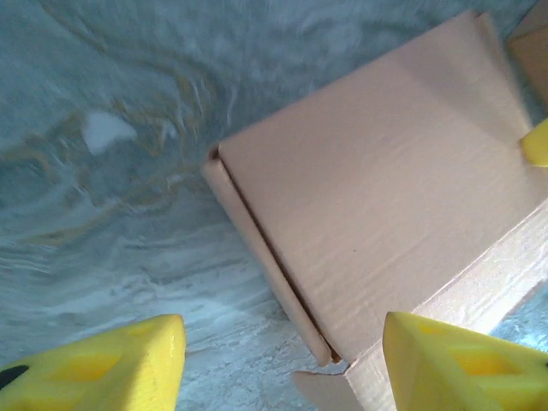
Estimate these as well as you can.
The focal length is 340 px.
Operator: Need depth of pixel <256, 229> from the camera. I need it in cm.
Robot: 13 cm
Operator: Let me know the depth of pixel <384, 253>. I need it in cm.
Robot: 14 cm
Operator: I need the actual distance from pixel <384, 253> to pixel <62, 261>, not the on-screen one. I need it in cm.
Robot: 14 cm
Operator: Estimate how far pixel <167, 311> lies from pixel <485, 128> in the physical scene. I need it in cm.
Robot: 18 cm
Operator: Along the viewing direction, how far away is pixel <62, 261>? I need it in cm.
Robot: 15 cm
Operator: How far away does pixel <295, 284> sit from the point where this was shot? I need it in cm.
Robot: 13 cm
